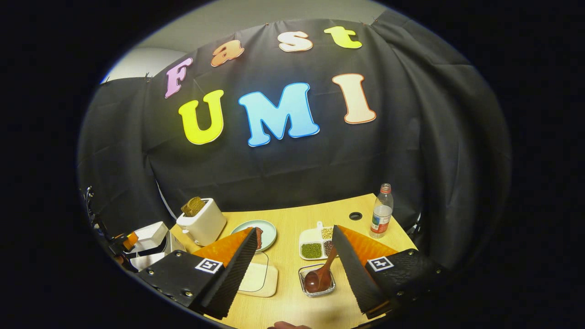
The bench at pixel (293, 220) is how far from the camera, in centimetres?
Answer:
60.5 centimetres
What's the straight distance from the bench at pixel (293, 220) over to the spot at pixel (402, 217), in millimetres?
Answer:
684 millimetres
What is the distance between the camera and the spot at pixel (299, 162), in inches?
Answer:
28.9 inches
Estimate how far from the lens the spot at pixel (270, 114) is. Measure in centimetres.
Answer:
67.5 centimetres
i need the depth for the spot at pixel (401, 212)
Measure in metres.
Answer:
0.683 metres
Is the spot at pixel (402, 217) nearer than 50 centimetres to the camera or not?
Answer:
No
